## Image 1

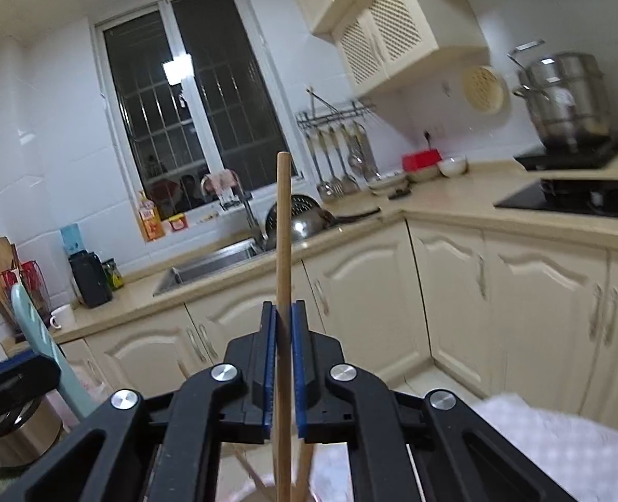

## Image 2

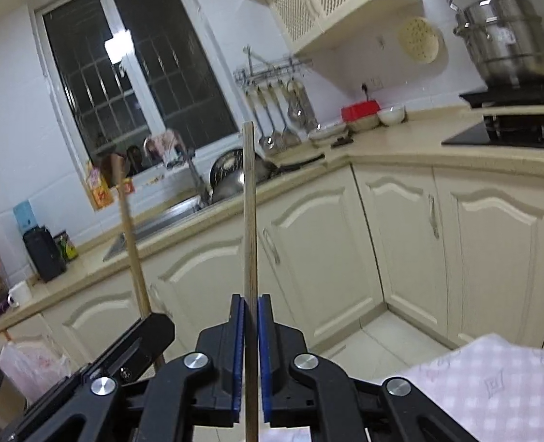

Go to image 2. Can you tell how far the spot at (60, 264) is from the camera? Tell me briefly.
Approximately 104.5 cm.
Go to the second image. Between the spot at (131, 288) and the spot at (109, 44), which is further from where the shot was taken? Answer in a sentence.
The farther one is the spot at (109, 44).
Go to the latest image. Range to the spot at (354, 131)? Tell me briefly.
152.4 cm or so.
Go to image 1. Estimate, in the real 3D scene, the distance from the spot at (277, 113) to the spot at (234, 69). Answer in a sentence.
My estimate is 35.6 cm.
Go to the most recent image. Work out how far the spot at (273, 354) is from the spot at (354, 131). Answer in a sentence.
It comes to 159.7 cm.
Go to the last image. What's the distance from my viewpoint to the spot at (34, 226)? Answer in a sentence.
The camera is 112.5 cm from the spot at (34, 226).
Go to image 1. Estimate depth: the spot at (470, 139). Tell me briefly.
Roughly 136.8 cm.
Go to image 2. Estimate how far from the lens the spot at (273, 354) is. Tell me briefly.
Somewhere near 8.3 cm.
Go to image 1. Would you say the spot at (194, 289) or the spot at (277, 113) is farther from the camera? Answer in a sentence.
The farther one is the spot at (277, 113).
